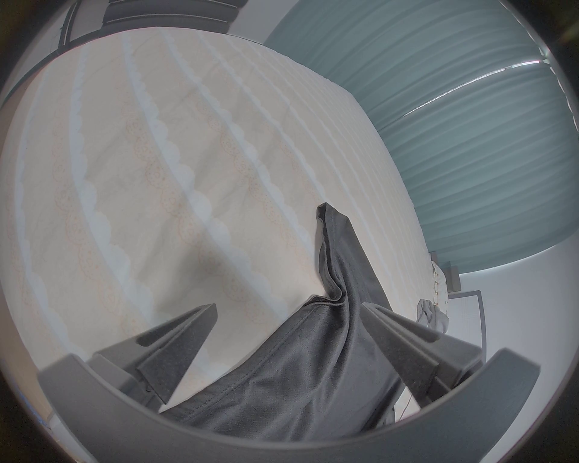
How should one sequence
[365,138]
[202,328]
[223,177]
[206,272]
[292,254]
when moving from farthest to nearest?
[365,138] > [292,254] > [223,177] > [206,272] > [202,328]

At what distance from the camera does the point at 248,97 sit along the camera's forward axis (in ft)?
0.59

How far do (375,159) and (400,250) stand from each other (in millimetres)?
343

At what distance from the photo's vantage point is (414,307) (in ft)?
1.40

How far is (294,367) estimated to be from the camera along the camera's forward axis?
11.4cm

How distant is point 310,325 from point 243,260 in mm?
93

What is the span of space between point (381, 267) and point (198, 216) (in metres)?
0.33

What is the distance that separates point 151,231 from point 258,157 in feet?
0.42

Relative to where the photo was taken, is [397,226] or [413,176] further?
[413,176]

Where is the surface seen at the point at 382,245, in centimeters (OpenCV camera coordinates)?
(20.9, 3.2, 31.7)

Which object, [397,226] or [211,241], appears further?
[397,226]

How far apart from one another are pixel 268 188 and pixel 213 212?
6.5cm

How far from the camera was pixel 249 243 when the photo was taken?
134mm

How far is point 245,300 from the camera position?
0.12 metres

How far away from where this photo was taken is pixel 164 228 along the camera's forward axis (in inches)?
3.74

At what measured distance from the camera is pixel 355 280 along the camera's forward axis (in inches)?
7.79

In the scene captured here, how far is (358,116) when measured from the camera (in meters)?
0.62

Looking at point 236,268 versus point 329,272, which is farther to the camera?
point 329,272

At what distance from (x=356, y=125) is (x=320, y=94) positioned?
8.49 inches

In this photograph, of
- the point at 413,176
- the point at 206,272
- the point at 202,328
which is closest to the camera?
the point at 202,328

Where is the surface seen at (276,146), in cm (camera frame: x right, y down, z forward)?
(-1.6, -11.0, 18.7)

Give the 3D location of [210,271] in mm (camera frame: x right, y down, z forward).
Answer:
(-59, 31, 109)

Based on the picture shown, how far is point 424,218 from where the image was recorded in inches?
47.82
